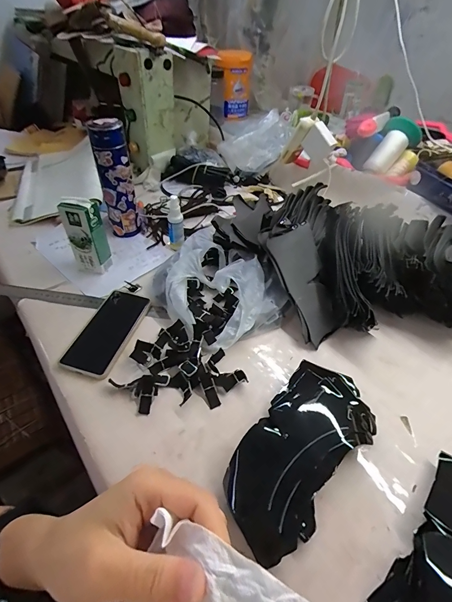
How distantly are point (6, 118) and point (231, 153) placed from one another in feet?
2.887

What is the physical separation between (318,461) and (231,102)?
44.87 inches

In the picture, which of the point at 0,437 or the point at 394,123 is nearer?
the point at 0,437

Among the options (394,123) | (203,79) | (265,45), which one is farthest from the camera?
(265,45)

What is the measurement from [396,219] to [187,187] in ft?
1.658

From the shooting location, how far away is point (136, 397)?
0.430 meters

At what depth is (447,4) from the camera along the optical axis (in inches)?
56.91

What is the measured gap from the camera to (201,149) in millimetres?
922

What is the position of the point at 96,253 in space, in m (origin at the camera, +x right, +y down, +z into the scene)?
(-0.232, -0.085, 0.570)

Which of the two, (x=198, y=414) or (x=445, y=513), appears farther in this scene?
(x=198, y=414)

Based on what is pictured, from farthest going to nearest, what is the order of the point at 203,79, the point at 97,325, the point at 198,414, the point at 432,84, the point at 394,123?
the point at 432,84 → the point at 203,79 → the point at 394,123 → the point at 97,325 → the point at 198,414

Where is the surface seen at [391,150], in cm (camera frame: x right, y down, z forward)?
(37.8, -34.3, 72.5)

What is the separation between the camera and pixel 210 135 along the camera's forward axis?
1.035 meters

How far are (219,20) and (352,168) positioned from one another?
0.878 metres

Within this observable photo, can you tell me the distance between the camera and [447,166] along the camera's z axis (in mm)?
649

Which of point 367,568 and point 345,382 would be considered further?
point 345,382

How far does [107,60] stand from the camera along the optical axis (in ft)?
2.529

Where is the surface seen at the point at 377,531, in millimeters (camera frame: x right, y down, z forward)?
(160, 244, 336)

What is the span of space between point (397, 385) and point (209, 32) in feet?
4.548

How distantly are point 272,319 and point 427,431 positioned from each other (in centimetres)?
25.5

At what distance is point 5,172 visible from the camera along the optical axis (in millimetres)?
830

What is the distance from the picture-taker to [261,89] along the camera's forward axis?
114.5 cm

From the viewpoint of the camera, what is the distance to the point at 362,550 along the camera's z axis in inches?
12.83
